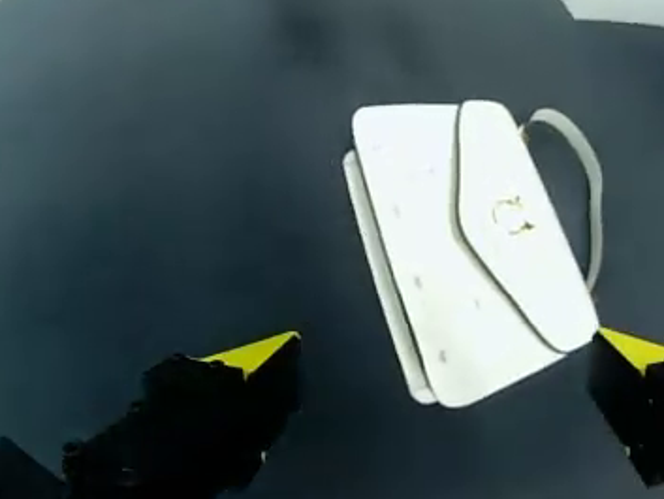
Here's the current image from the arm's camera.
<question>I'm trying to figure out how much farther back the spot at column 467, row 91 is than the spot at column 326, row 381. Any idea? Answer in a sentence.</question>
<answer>The spot at column 467, row 91 is farther by 7.4 cm.</answer>
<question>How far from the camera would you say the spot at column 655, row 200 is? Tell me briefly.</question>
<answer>Roughly 30.4 cm.</answer>
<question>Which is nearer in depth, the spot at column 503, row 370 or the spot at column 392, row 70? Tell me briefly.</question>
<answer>The spot at column 503, row 370, it seems.</answer>
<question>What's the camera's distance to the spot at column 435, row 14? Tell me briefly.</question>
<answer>Depth: 37.0 cm.</answer>
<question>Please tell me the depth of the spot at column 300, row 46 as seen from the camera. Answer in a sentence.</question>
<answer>The spot at column 300, row 46 sits about 34.9 cm away.</answer>
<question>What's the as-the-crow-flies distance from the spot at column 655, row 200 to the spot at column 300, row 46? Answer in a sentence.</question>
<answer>The distance is about 39.6 cm.</answer>
